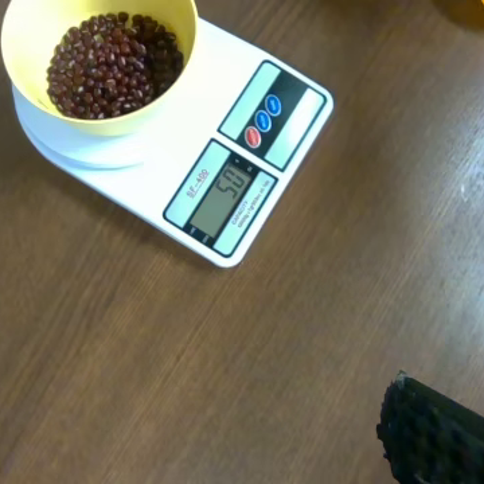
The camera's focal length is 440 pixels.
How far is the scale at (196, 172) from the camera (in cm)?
33.2
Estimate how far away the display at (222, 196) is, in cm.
31.6
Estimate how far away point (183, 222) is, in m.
0.300
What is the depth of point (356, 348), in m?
0.297
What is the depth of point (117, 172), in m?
0.306
